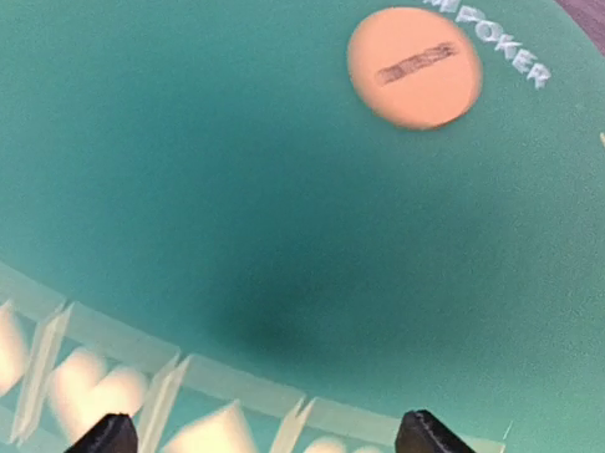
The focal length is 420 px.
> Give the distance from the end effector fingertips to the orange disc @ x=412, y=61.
5.3 inches
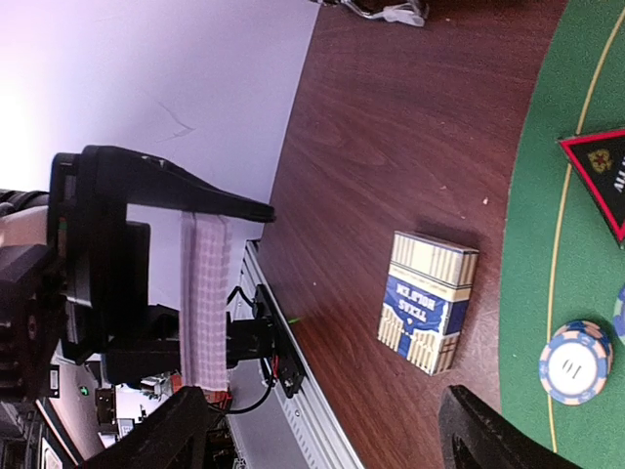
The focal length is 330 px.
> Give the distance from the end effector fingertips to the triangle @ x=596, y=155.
6.6 inches
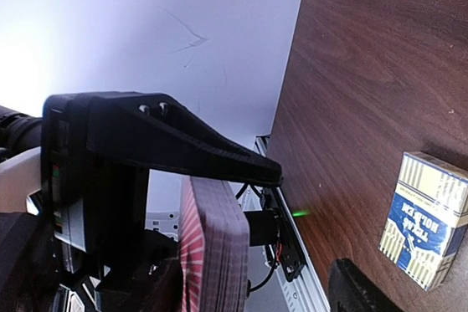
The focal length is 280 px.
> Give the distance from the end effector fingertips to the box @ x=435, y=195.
5.8 inches
